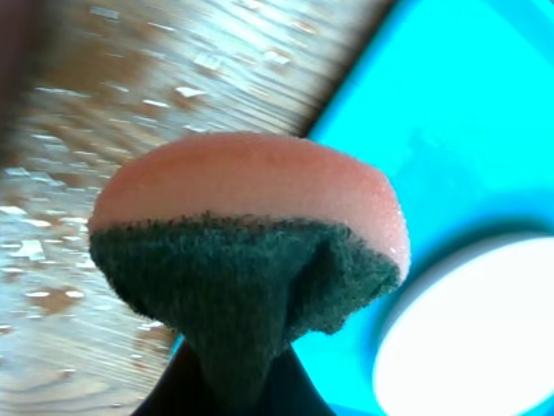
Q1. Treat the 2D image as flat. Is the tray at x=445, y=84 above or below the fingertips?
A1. In the 2D image, the tray at x=445, y=84 is above the fingertips.

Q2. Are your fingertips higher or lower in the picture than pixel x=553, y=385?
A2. In the picture, the fingertips appear higher than pixel x=553, y=385.

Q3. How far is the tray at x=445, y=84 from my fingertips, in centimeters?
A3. Looks like 20.0cm.

